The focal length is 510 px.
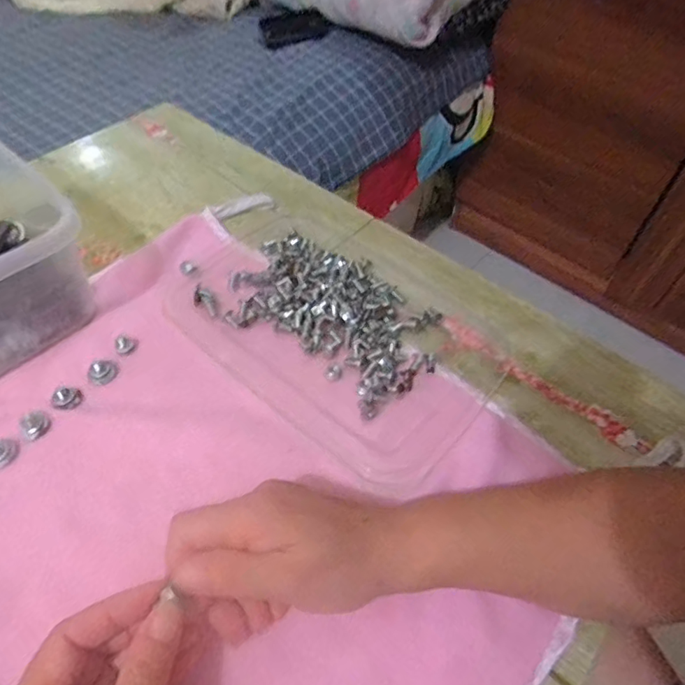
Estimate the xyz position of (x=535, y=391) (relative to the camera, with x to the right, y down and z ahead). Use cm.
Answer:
(13.4, 3.4, 35.8)

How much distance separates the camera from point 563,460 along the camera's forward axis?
1.039 feet

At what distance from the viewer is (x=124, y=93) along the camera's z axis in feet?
2.50

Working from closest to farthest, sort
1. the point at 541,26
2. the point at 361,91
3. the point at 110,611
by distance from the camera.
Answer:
the point at 110,611
the point at 541,26
the point at 361,91

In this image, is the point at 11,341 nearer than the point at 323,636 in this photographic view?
No

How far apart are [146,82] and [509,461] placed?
2.553 feet

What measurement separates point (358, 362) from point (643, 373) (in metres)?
0.21

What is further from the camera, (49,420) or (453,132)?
(453,132)

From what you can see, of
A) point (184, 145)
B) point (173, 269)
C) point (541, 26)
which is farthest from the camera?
point (541, 26)

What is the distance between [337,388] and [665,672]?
0.30 meters

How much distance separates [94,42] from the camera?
2.911 feet

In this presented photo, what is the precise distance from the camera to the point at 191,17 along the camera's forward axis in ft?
3.09

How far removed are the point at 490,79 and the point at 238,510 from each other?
1.04 meters

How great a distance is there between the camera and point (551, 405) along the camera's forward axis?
35.2 centimetres

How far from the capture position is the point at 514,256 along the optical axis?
5.771 feet

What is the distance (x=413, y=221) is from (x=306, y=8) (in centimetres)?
105.6

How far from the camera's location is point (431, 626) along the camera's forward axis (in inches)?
10.33

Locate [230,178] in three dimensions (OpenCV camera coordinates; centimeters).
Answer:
(-10.6, -15.4, 48.5)

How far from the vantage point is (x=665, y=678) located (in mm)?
355

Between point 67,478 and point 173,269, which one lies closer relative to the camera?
point 67,478

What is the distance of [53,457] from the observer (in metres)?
0.31

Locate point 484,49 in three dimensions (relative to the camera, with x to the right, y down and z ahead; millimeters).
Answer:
(259, -536, 943)

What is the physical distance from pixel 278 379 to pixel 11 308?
7.65 inches
